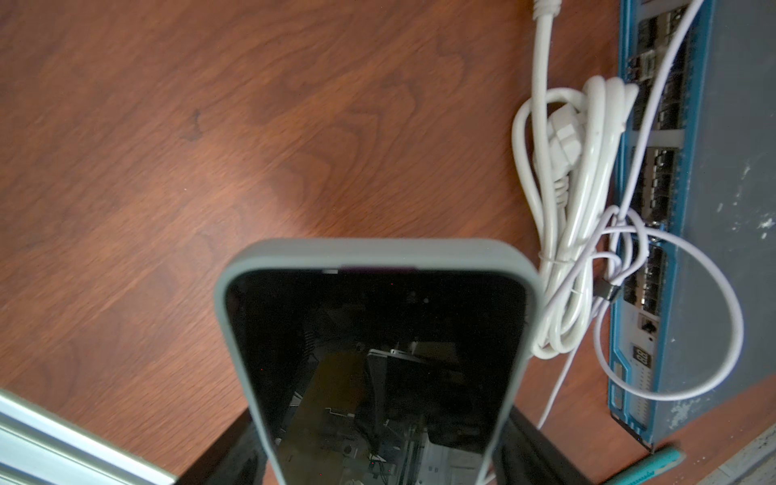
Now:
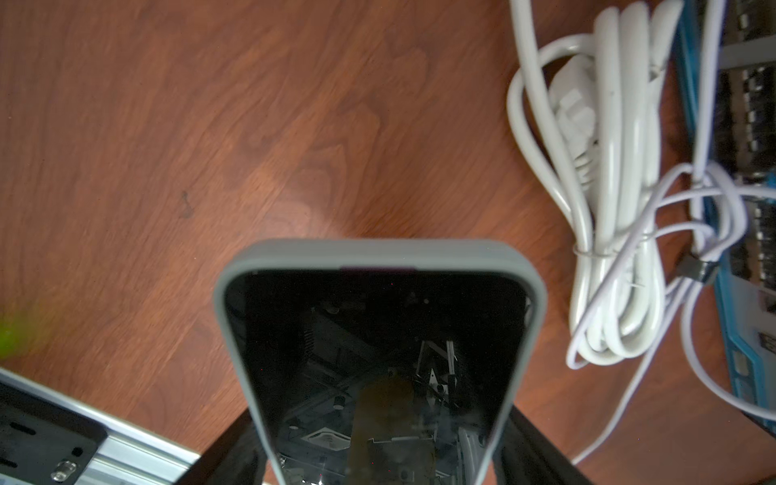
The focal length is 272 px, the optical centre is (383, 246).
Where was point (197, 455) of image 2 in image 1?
[100, 444]
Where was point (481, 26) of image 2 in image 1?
[508, 58]
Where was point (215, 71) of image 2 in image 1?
[274, 0]
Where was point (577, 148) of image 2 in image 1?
[559, 173]
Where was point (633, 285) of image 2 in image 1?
[573, 291]
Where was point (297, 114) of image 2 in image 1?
[344, 72]
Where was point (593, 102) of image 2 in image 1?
[581, 137]
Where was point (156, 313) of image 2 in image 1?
[108, 245]
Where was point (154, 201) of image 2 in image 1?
[154, 110]
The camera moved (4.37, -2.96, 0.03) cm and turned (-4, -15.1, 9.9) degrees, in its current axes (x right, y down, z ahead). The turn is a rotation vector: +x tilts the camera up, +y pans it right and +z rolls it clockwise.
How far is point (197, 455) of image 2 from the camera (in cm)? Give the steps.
In image 1: (100, 444)
Lens distortion: small, but non-square pixels can throw off triangulation
Depth by eye ≈ 21.9 cm
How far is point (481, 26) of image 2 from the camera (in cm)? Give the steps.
In image 1: (508, 58)
Lens distortion: small, but non-square pixels can throw off triangulation
Depth by eye ≈ 12.6 cm
